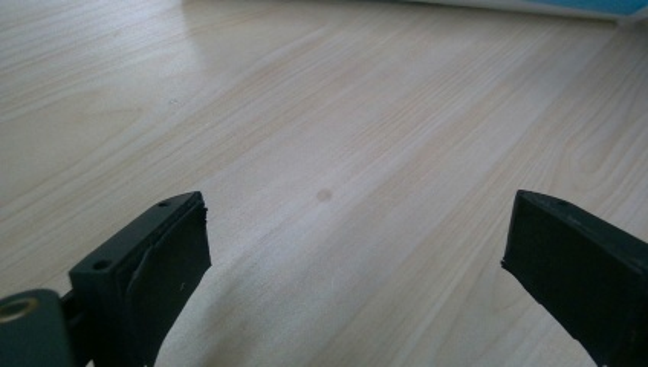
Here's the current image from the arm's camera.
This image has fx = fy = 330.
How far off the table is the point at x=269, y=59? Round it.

0 centimetres.

